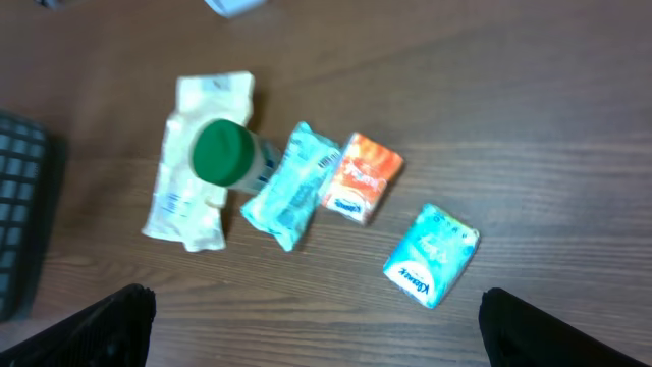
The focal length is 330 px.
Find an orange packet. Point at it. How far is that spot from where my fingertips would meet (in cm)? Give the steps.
Where the fingertips would meet: pixel (322, 303), depth ≈ 9.5 cm
Orange packet: pixel (370, 164), depth ≈ 30.4 cm
Forward = object depth − fingertip depth = 30.4 − 9.5 = 20.9 cm
Right of the fingertips ≈ 4.3 cm
Down from the fingertips ≈ -5.1 cm
Distance = √(forward² + right² + down²) = √(20.9² + 4.3² + (-5.1)²) = 21.9 cm
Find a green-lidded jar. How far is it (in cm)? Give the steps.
Location: (234, 157)
Opposite edges: (194, 140), (271, 175)
Apparent size = √((271 − 194)² + (175 − 140)²) = 85 px
True size ≈ 8.7 cm
Depth = focal length × true size / apparent size = 330 × 8.7 / 85 = 33.8 cm
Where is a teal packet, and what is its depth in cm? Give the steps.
Location: (426, 263)
Opposite edges: (406, 292), (456, 220)
Apparent size = √((456 − 406)² + (292 − 220)²) = 88 px
True size ≈ 7.4 cm
Depth = focal length × true size / apparent size = 330 × 7.4 / 88 = 27.8 cm
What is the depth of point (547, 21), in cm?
29.7
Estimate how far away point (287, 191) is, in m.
0.342
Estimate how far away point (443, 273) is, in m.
0.271
